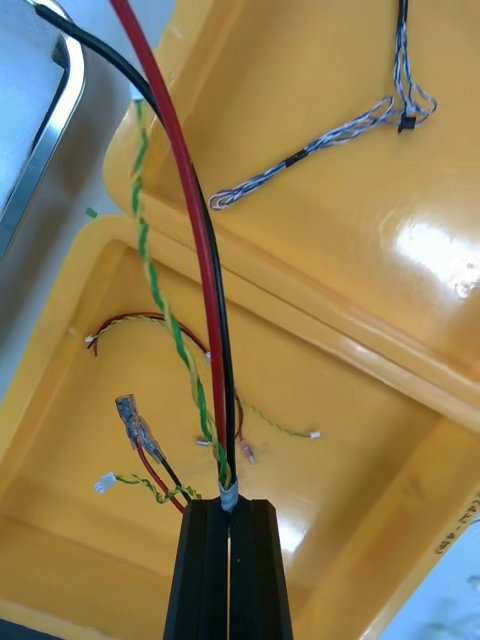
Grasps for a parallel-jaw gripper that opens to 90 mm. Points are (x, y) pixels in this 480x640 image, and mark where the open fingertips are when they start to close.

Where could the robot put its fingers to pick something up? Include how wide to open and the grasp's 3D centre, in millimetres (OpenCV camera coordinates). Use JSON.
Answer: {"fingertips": [[122, 445], [165, 430]], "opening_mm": 39, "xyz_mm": [-72, 98, 325]}

